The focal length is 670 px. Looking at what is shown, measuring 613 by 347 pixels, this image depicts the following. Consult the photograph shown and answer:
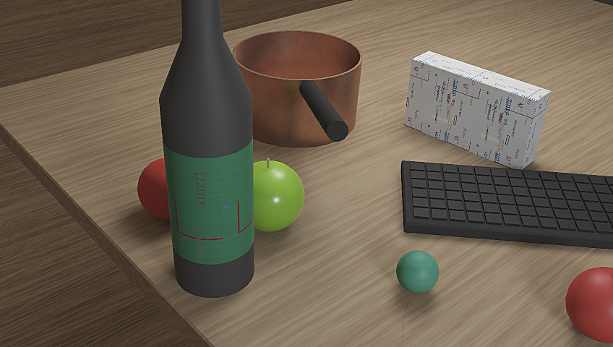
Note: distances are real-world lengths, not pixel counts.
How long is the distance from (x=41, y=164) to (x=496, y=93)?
0.551m

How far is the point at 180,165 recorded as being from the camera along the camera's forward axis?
548 millimetres

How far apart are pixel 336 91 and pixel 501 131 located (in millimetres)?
207

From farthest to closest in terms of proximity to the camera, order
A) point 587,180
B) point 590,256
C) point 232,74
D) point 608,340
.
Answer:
1. point 587,180
2. point 590,256
3. point 608,340
4. point 232,74

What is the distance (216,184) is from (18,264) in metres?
1.443

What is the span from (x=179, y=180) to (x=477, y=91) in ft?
1.389

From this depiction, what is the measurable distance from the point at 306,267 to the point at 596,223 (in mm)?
312

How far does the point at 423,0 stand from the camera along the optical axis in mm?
1391

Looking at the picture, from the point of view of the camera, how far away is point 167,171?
568 mm

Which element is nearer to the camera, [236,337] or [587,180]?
[236,337]

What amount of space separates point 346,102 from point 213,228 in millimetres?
336

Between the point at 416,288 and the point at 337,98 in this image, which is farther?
the point at 337,98

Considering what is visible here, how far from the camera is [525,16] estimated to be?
1.326 meters

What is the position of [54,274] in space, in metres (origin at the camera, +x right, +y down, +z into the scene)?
(-0.664, 0.266, 1.769)

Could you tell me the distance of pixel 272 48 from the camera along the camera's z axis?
950 millimetres

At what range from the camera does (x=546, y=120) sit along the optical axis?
946 mm

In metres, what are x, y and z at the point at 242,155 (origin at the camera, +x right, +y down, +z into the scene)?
(-0.053, -0.015, 0.555)

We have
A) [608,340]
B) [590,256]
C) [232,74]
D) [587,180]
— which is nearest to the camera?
[232,74]

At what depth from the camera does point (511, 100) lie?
0.793 meters

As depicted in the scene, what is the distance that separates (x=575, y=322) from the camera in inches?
22.78

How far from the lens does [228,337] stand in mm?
578

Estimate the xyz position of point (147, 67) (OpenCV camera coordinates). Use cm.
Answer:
(-25.1, -16.6, 105.5)

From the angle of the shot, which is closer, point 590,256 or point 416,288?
point 416,288
